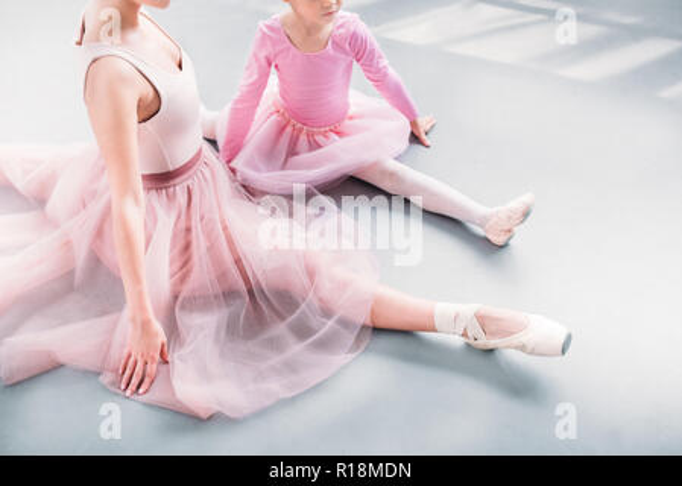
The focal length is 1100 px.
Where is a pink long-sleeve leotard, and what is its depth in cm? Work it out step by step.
Pixel: (310, 79)
Edge pixels: (233, 100), (386, 59)
Size in the image = sqrt((386 - 233)^2 + (100 - 59)^2) = 158 px
True size ≈ 34.4 cm
Depth = focal length * true size / size in the image = 1100 * 34.4 / 158 = 239.5 cm
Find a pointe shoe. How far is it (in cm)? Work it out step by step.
Pixel: (521, 340)
Edge pixels: (439, 321), (570, 343)
Size in the image = sqrt((570 - 439)^2 + (343 - 321)^2) = 133 px
True size ≈ 26.0 cm
Depth = focal length * true size / size in the image = 1100 * 26.0 / 133 = 215.0 cm
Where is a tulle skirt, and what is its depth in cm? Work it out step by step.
Pixel: (315, 146)
Edge pixels: (230, 161), (409, 129)
Size in the image = sqrt((409 - 230)^2 + (161 - 129)^2) = 182 px
True size ≈ 40.7 cm
Depth = focal length * true size / size in the image = 1100 * 40.7 / 182 = 246.0 cm
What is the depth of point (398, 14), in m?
2.984
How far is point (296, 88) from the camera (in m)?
2.391
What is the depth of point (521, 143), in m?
2.633
